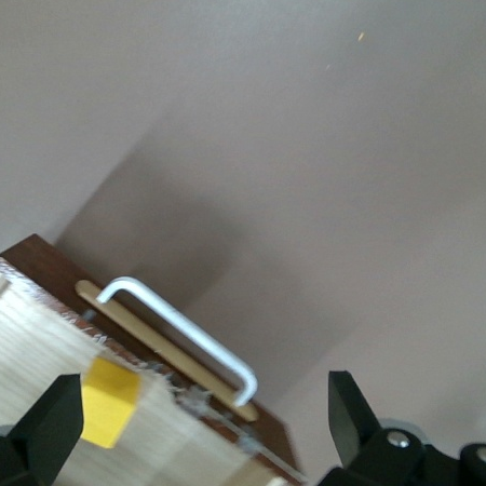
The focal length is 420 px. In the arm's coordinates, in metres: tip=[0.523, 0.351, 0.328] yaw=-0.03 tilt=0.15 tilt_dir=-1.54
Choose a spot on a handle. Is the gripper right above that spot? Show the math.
Handle: pixel (187, 325)
Going straight down, the gripper lands at: (218, 204)
Error right in the picture ~ -0.027 m
Error up in the picture ~ -0.077 m
Picture right, in the arm's axes = (cos(yaw), sin(yaw)) = (cos(-0.03), sin(-0.03)) = (1.000, -0.030)
Picture up, in the arm's axes = (-sin(yaw), cos(yaw)) = (0.030, 1.000)
Move = error right * picture right + error up * picture up = -0.027 * (1.000, -0.030) + (-0.077) * (0.030, 1.000) = (-0.029, -0.076) m
New position = tip + move = (0.523, 0.351) + (-0.029, -0.076) = (0.494, 0.275) m
Length of the move = sqrt((-0.029)**2 + (-0.076)**2) = 0.081 m
Lined up (within 0.02 m)? 0.081 >= 0.02, so no
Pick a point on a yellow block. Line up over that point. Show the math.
Yellow block: pixel (109, 401)
Going straight down, the gripper lands at: (218, 204)
Error right in the picture ~ -0.092 m
Error up in the picture ~ -0.131 m
Picture right, in the arm's axes = (cos(yaw), sin(yaw)) = (cos(-0.03), sin(-0.03)) = (1.000, -0.030)
Picture up, in the arm's axes = (-sin(yaw), cos(yaw)) = (0.030, 1.000)
Move = error right * picture right + error up * picture up = -0.092 * (1.000, -0.030) + (-0.131) * (0.030, 1.000) = (-0.096, -0.128) m
New position = tip + move = (0.523, 0.351) + (-0.096, -0.128) = (0.427, 0.223) m
Length of the move = sqrt((-0.096)**2 + (-0.128)**2) = 0.160 m
Lined up before the move (within 0.02 m)? 0.160 >= 0.02, so no
